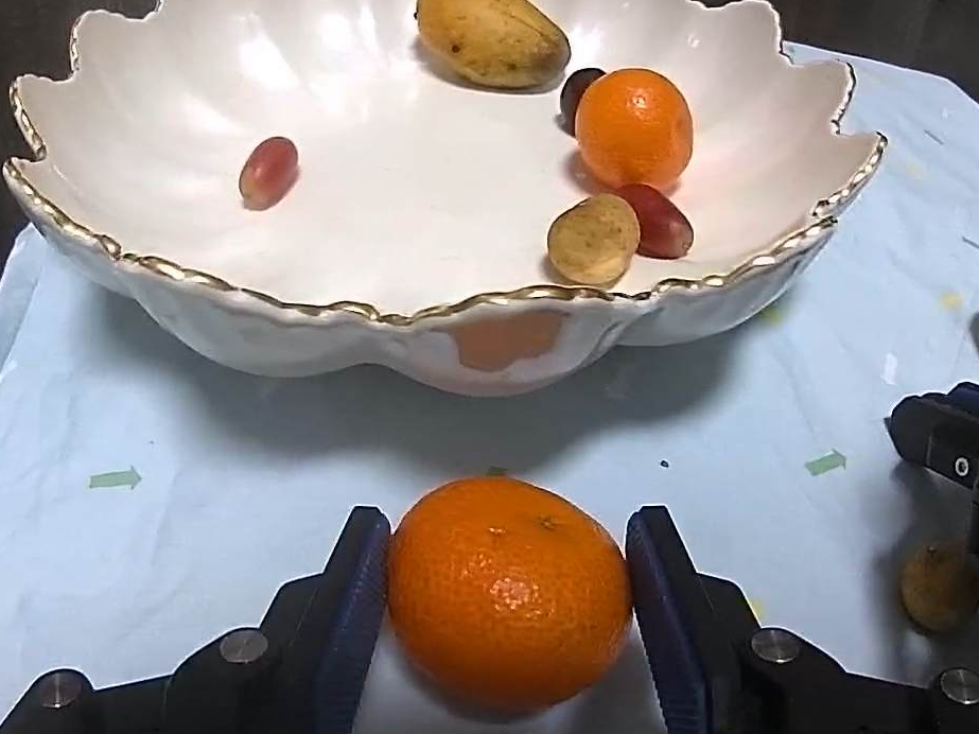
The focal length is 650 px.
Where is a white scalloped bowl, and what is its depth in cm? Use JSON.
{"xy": [400, 252], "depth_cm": 20.0}
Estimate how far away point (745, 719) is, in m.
0.066
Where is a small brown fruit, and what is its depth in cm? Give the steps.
Pixel: (595, 238)
Edge pixels: (547, 240), (639, 240)
Size in pixels = 639 - 547 = 92 px
Real size ≈ 2.6 cm
Distance = focal length * real size / size in pixels = 650 * 2.6 / 92 = 18.4 cm
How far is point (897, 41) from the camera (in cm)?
43.0
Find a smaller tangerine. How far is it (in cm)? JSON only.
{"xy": [635, 118], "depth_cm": 20.3}
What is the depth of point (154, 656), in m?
0.116
